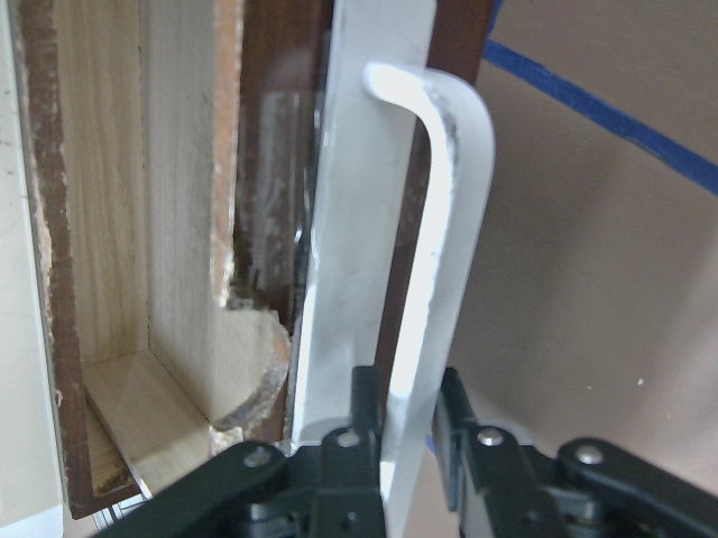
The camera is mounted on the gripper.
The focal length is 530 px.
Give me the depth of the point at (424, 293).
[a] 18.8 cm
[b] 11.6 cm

[b]

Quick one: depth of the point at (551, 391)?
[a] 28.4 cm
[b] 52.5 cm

[a]

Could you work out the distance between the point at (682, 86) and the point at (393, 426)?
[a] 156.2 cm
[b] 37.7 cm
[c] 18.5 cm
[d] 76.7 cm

[c]

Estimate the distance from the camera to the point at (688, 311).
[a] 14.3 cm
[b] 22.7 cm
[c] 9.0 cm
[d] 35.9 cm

[b]

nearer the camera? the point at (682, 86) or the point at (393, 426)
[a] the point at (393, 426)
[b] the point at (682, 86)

[a]

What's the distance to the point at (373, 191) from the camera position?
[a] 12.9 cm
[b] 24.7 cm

[a]

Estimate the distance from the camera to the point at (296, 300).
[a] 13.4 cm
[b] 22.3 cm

[a]

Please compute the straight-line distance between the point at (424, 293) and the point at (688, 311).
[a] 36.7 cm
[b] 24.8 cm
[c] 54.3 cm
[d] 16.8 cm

[d]

